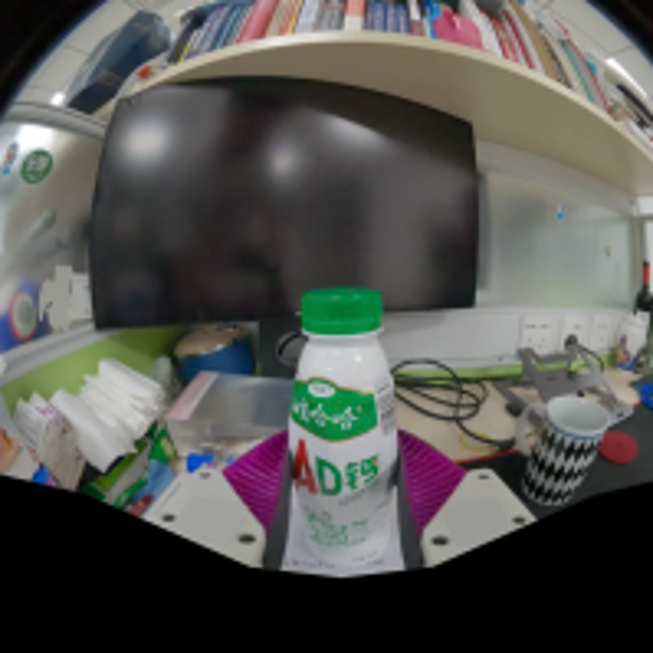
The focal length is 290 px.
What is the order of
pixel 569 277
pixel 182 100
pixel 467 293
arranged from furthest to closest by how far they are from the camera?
pixel 569 277 → pixel 467 293 → pixel 182 100

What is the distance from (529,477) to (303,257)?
36.2 centimetres

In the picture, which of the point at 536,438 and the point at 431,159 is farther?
the point at 431,159

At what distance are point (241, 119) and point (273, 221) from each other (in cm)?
14.7

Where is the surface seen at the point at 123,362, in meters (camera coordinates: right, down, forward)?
(-0.317, 0.058, 0.358)

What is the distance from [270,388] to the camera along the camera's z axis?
37.7cm

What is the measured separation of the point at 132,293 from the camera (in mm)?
294

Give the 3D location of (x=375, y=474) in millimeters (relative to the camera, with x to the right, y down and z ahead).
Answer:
(19, 61, 106)

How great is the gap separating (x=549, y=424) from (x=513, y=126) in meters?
0.467

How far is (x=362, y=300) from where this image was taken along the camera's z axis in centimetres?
10.0

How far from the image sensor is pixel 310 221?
33.0 centimetres

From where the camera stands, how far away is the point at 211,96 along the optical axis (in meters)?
0.253

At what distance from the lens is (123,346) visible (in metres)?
0.361

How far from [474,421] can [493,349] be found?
0.584 feet

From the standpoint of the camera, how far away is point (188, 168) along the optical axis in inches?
10.89

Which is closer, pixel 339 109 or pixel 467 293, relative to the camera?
pixel 339 109

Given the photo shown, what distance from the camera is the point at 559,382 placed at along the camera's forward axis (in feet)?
1.126
